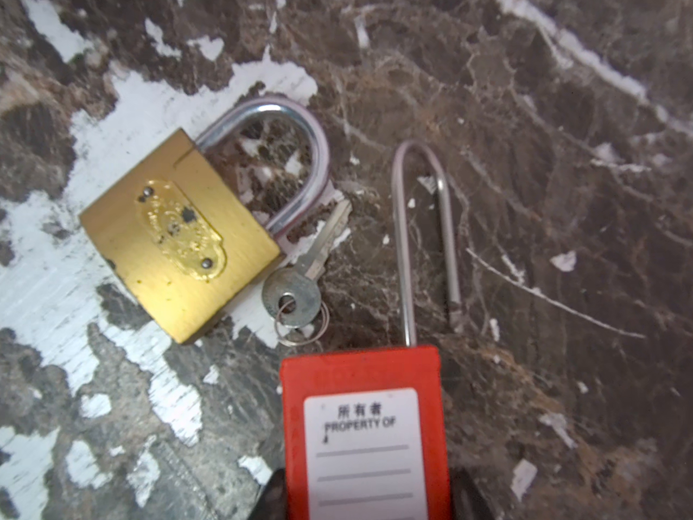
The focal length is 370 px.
Operator: The red padlock at (364, 426) stays put; to reach it, must the shackle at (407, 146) move farther from the camera or closer to it?
Robot: closer
Operator: If the robot picked up the red padlock at (364, 426), would it need to carry it left or right to reach the brass padlock at (183, 243)?
Robot: left
Operator: Robot gripper fingers open to 20 millimetres: is the brass padlock at (183, 243) narrow enough to fit between them? (yes/no)
Robot: no
Operator: Going by the photo, to move the shackle to where the small silver key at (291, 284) is, would you go right or left?
Robot: left
Operator: When the small silver key is moved to the red padlock at (364, 426), is the motion up or down in the image?
Robot: down
Operator: Down or up in the picture: which way must the shackle go to end up at the small silver key?
Robot: down
Operator: In the wrist camera image, which vertical direction is the shackle from the brass padlock at (183, 243)? Reply with down or up.
Robot: up
